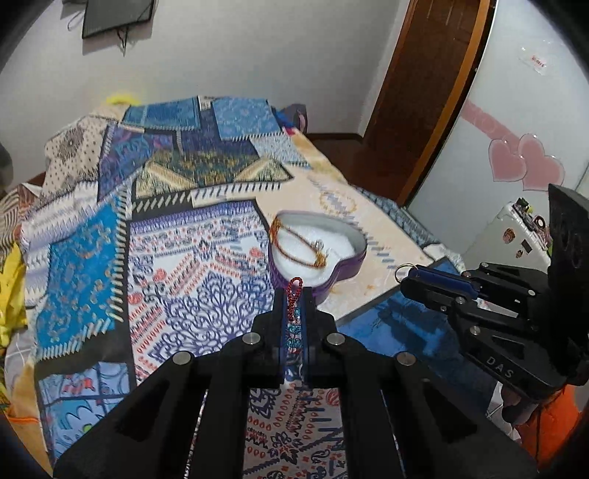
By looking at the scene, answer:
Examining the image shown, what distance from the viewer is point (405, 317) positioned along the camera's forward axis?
0.194 metres

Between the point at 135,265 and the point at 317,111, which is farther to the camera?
the point at 317,111

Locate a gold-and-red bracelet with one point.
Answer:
(295, 243)

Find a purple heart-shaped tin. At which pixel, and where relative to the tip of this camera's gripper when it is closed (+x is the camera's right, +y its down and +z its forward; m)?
[346, 271], offset (0.050, -0.002, 0.083)

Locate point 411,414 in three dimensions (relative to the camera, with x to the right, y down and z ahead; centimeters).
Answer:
(3.3, 5.1, 4.4)

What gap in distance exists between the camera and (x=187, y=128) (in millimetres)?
565

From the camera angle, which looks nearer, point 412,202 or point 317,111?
point 412,202

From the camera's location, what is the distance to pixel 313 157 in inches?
24.44

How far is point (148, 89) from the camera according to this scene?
0.873 meters

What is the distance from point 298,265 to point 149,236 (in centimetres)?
17.6

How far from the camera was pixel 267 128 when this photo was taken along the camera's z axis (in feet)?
2.093

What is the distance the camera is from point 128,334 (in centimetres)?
13.7

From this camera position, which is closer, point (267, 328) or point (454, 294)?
point (267, 328)

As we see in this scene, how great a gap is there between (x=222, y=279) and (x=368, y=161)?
196.3cm

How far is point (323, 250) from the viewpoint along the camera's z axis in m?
0.227

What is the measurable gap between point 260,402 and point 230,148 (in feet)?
1.883

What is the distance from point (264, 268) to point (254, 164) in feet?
0.642

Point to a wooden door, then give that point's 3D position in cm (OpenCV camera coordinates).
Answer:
(423, 103), at (103.5, -107.4, 136.8)

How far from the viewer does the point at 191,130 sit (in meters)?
0.564

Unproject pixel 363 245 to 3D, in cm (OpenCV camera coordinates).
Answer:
(6.8, 0.8, 21.8)
